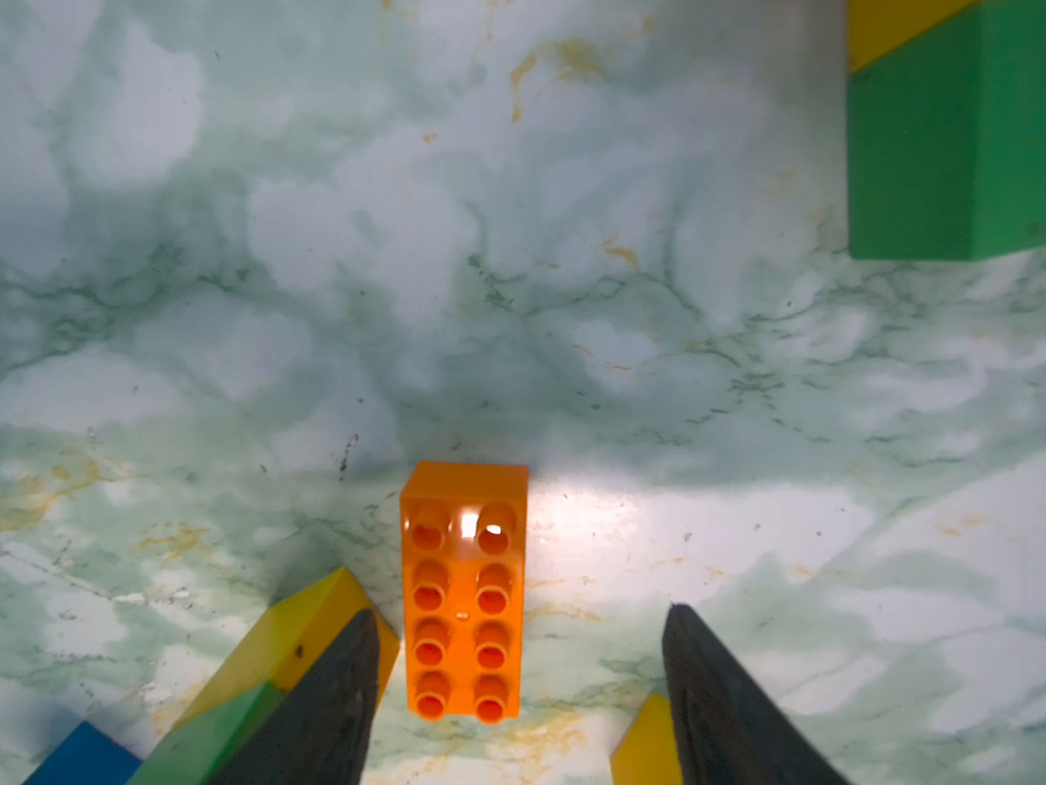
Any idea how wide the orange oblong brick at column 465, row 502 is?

3.0 cm

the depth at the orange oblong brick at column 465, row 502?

10.6 cm

